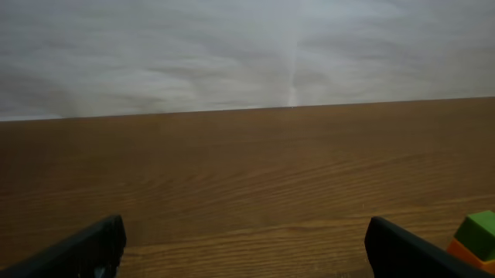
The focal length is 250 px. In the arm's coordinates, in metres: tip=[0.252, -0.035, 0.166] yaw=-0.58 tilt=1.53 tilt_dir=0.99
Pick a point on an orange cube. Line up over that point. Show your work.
Orange cube: at (473, 255)
Where the gripper would land: below the picture
Offset right in the picture ≈ 0.196 m
Offset up in the picture ≈ 0.076 m
Picture right, in the arm's axes = (cos(yaw), sin(yaw)) = (cos(-0.58), sin(-0.58)) = (0.836, -0.548)
Picture up, in the arm's axes = (-sin(yaw), cos(yaw)) = (0.548, 0.836)
Move = offset right * picture right + offset up * picture up = 0.196 * (0.836, -0.548) + 0.076 * (0.548, 0.836) = (0.206, -0.044) m
Goal = tip + move = (0.252, -0.035) + (0.206, -0.044) = (0.458, -0.079) m
Distance to move = sqrt(0.206^2 + (-0.044)^2) = 0.211 m
Already lined up (within 0.02 m)? 0.211 >= 0.02, so no
